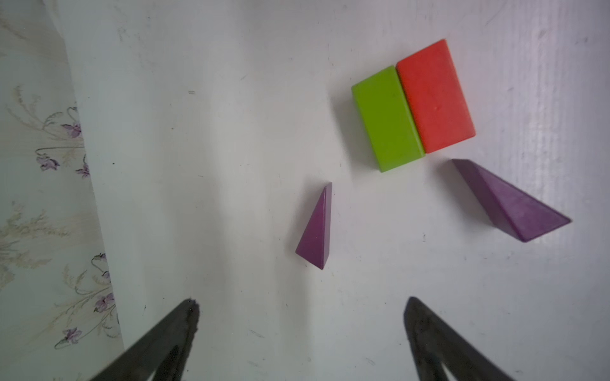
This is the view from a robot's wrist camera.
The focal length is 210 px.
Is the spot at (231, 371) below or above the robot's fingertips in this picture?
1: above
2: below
2
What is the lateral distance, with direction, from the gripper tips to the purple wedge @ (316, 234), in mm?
12mm right
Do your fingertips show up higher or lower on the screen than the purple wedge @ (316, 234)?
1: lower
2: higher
1
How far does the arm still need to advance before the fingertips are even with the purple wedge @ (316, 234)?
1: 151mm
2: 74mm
2
